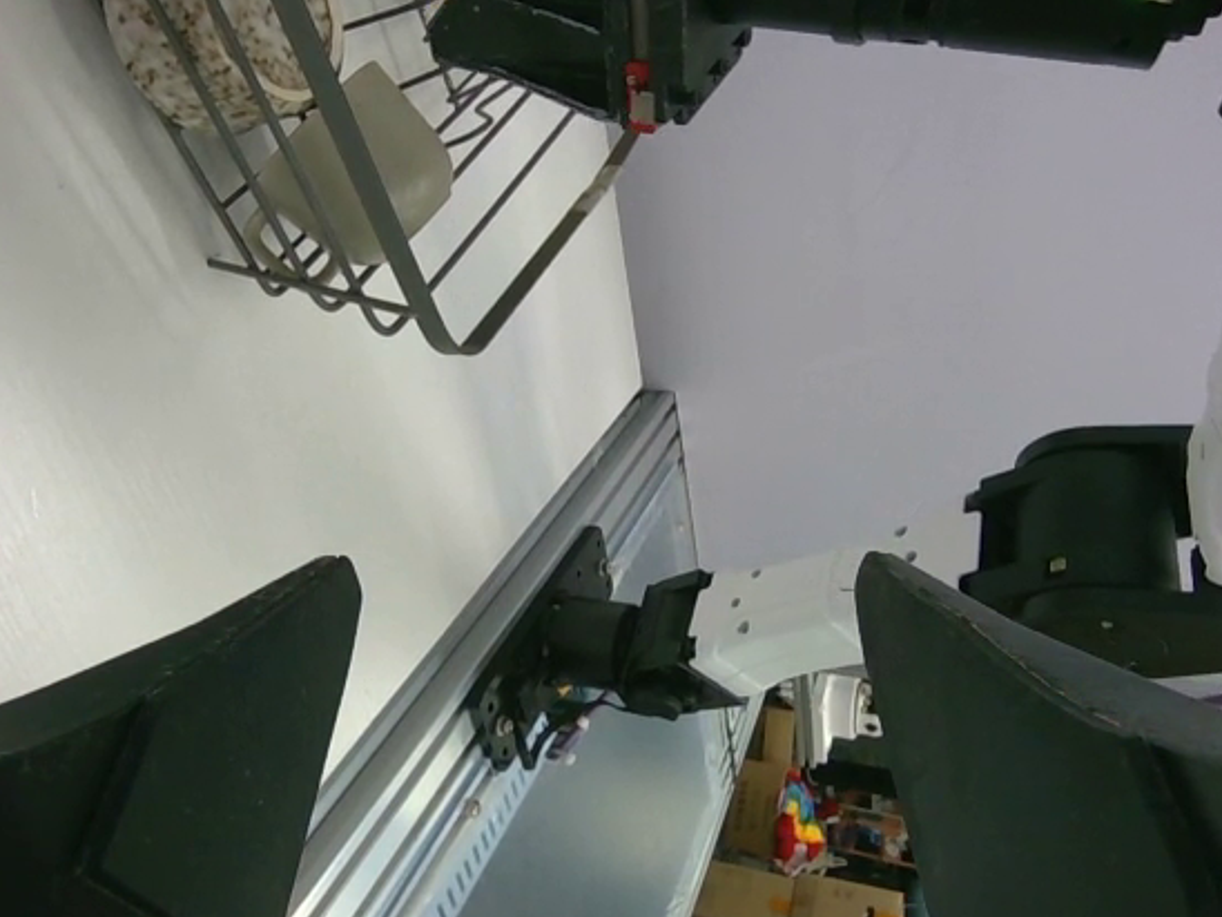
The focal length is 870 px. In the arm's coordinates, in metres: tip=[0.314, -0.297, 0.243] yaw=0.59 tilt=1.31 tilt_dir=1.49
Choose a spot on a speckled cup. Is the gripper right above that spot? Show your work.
Speckled cup: at (148, 52)
Where the gripper would land: left of the image
Offset right in the image ≈ 0.059 m
Offset up in the image ≈ 0.152 m
Image right, in the arm's axes = (cos(yaw), sin(yaw)) = (cos(0.59), sin(0.59)) = (0.831, 0.556)
Image up, in the arm's axes = (-sin(yaw), cos(yaw)) = (-0.556, 0.831)
Move = offset right × image right + offset up × image up = 0.059 × (0.831, 0.556) + 0.152 × (-0.556, 0.831) = (-0.035, 0.159) m
New position = tip + move = (0.314, -0.297) + (-0.035, 0.159) = (0.279, -0.138) m
Distance to move = √((-0.035)² + 0.159²) = 0.163 m
Lined up (within 0.02 m)? 0.163 ≥ 0.02, so no
